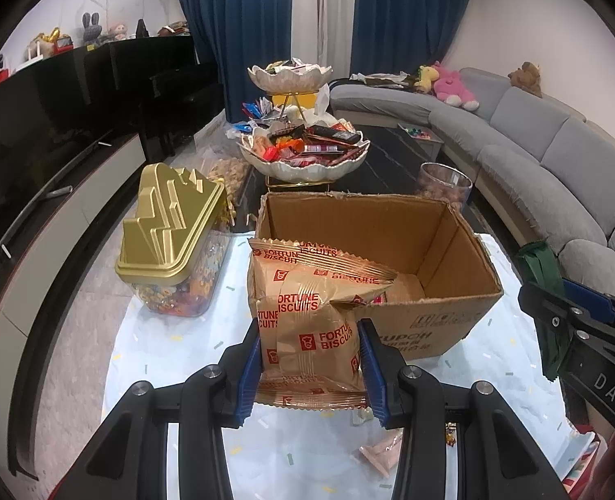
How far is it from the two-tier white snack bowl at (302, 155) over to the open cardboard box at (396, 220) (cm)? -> About 25.2 centimeters.
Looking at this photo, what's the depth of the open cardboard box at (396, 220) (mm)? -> Roughly 303 millimeters.
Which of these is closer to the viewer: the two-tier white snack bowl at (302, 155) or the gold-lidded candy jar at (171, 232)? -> Closer: the gold-lidded candy jar
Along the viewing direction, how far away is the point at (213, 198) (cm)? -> Somewhere near 36.6 centimeters.
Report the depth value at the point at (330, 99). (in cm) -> About 168.2 centimeters from the camera.
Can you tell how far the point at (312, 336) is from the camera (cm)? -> I'd say 9.0 centimeters.
